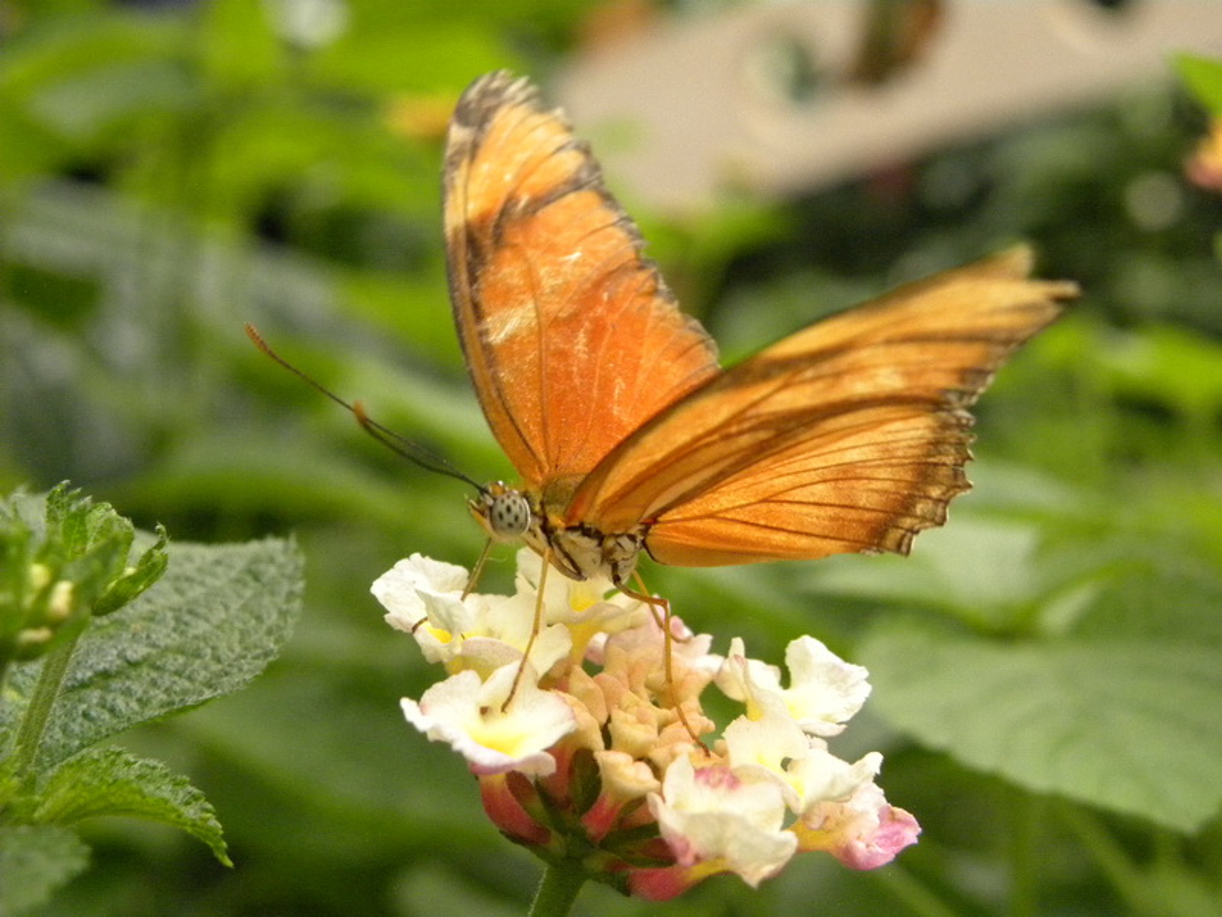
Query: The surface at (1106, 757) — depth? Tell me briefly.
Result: Maybe 192 mm.
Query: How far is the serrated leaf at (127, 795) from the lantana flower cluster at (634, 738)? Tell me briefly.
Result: Roughly 35 mm in a straight line.
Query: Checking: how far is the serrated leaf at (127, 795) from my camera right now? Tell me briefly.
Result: The serrated leaf at (127, 795) sits about 134 mm away.
